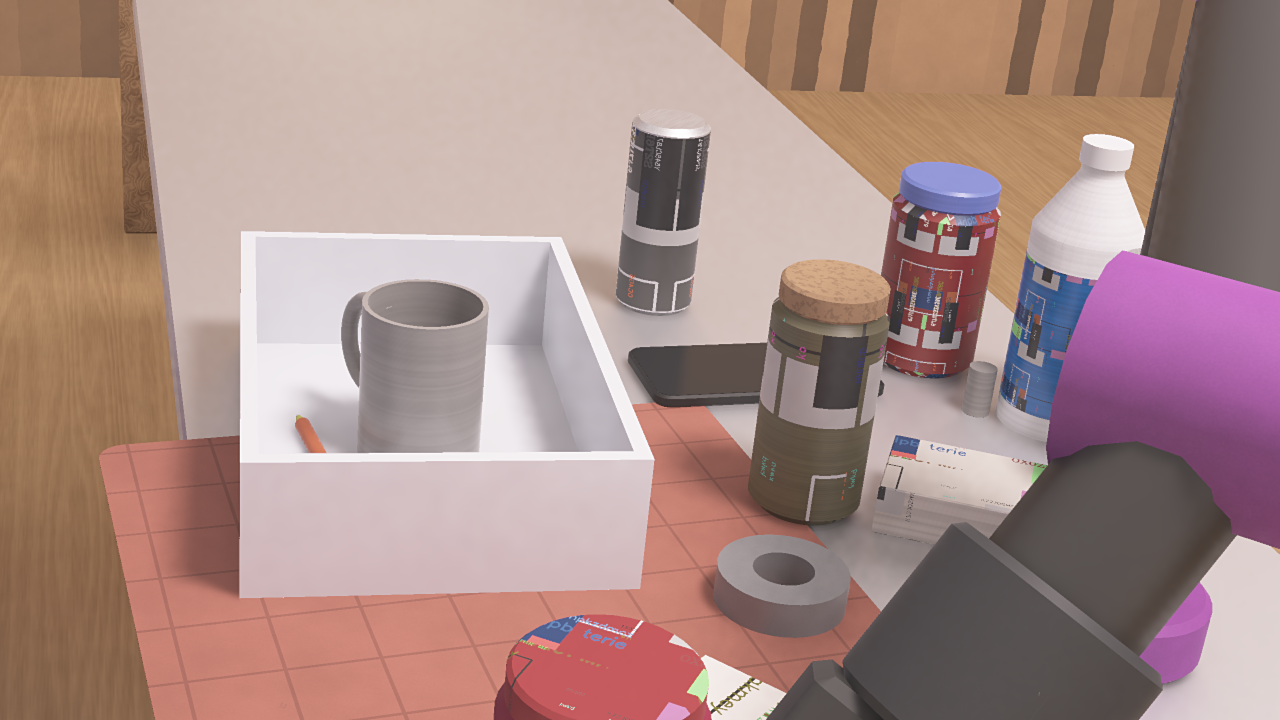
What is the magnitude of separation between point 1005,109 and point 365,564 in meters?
3.460

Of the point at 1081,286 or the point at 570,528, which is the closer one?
the point at 570,528

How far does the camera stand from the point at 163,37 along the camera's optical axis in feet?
5.800

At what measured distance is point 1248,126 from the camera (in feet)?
1.941

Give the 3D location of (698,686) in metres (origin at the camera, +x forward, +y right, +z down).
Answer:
(0.656, 0.021, 0.117)

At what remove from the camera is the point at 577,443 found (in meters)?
1.064

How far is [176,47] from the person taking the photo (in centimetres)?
174.1

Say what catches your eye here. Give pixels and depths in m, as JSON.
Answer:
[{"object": "mug", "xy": [417, 366], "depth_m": 0.983}, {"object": "cap", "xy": [979, 389], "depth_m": 1.154}]

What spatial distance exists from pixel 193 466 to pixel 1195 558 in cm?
64.8

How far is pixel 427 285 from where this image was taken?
1.034m

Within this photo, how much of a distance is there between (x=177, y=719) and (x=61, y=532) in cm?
141.4

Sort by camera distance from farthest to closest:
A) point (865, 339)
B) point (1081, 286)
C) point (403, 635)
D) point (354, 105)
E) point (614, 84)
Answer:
point (614, 84), point (354, 105), point (1081, 286), point (865, 339), point (403, 635)

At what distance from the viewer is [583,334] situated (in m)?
1.047

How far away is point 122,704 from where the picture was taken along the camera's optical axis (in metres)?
1.849

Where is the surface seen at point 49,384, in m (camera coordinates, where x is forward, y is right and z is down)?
(2.474, -0.797, 0.033)

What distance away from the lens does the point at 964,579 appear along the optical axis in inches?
19.52

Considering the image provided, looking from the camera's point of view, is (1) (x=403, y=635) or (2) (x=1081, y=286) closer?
(1) (x=403, y=635)

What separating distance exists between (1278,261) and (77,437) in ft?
6.671
